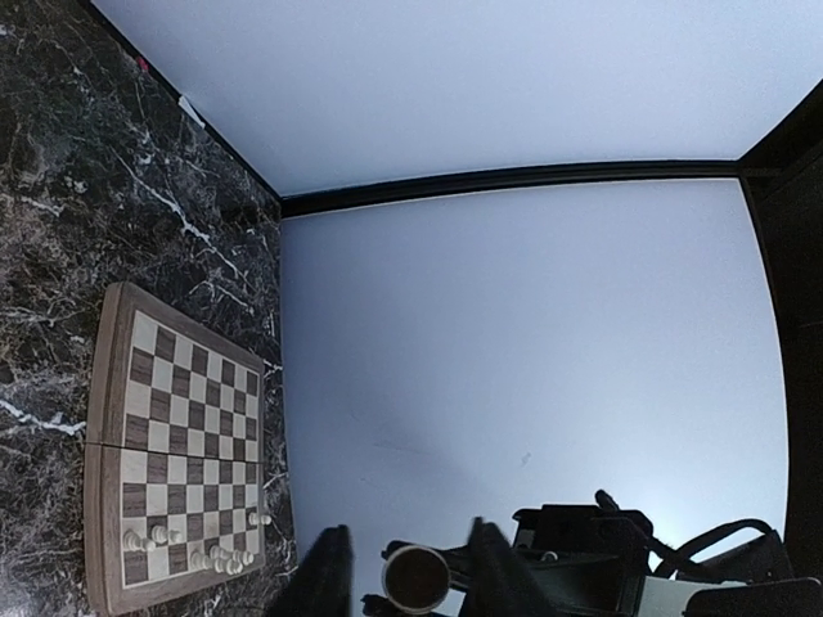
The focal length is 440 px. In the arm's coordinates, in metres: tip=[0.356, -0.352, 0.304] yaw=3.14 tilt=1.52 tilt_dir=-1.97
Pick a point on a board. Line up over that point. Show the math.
Board: at (175, 418)
Going straight down, the gripper lands at: (411, 544)
Offset right in the image: about 0.207 m (as if seen from straight overhead; perspective puts the point's pixel left of the landing spot)
Offset up in the image: about 0.161 m
Image right, in the arm's axes = (cos(yaw), sin(yaw)) = (cos(3.14), sin(3.14)) = (-1.000, 0.002)
Image up, in the arm's axes = (-sin(yaw), cos(yaw)) = (-0.002, -1.000)
Move = offset right * image right + offset up * image up = 0.207 * (-1.000, 0.002) + 0.161 * (-0.002, -1.000) = (-0.207, -0.161) m
New position = tip + move = (0.356, -0.352) + (-0.207, -0.161) = (0.149, -0.513) m
Length of the move = sqrt((-0.207)^2 + (-0.161)^2) = 0.262 m
Lined up to begin with (within 0.02 m)? 0.262 >= 0.02, so no
